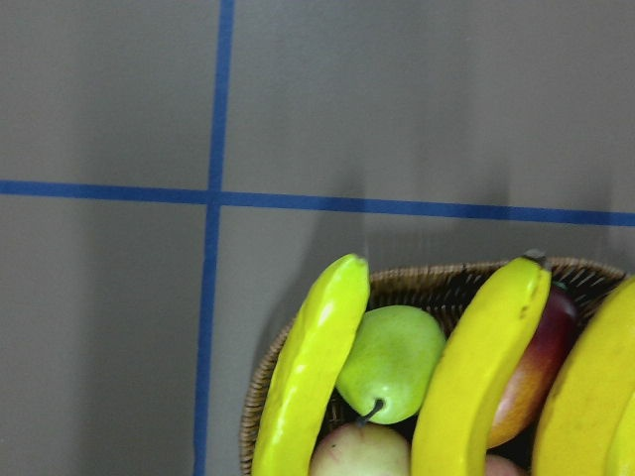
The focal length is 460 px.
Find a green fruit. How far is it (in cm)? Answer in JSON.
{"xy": [400, 339], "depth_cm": 26.4}
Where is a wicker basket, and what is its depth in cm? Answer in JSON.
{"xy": [442, 290], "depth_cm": 31.7}
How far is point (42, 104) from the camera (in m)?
0.326
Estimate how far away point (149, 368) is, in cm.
33.8
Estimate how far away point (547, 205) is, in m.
0.340
